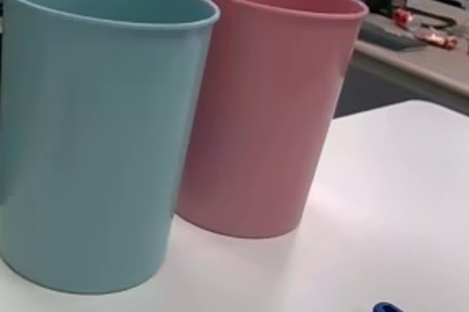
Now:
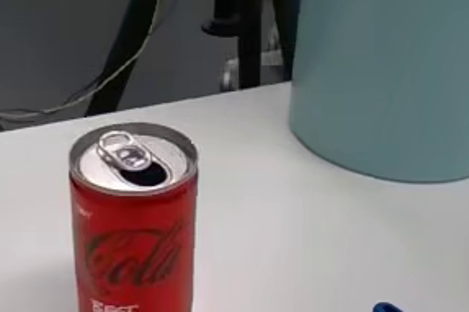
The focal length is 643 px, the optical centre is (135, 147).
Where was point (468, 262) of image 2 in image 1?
out of view
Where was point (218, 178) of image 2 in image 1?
out of view
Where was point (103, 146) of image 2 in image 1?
out of view
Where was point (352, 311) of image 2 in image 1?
out of view
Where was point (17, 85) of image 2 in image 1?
out of view
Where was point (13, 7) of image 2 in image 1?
out of view
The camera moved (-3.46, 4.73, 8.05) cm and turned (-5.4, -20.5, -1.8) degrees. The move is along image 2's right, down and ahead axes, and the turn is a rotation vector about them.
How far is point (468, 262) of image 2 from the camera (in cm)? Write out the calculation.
Same point in image 1: out of view, so can't triangulate
Depth by eye ≈ 34.4 cm
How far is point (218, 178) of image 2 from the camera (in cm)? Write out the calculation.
Same point in image 1: out of view, so can't triangulate
Depth by eye ≈ 42.2 cm
